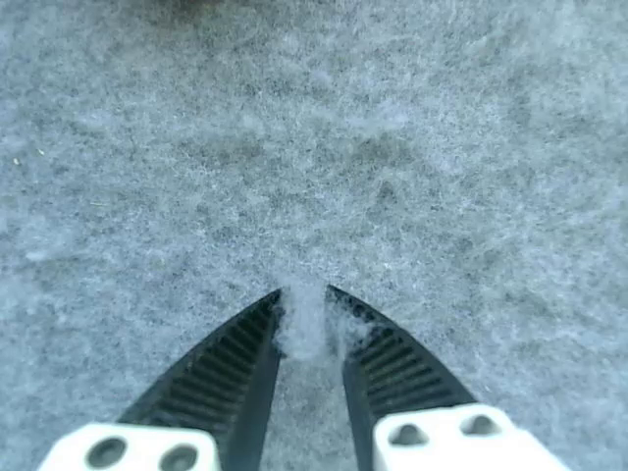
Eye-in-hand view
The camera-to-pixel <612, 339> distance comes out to 5 inches.
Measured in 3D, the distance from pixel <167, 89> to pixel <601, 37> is 5 inches.
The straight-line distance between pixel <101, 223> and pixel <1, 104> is 2 inches.
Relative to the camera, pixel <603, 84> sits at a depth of 5 inches.
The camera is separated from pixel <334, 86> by 5 inches.
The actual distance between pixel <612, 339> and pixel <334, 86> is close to 4 inches.
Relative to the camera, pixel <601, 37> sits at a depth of 5 inches.
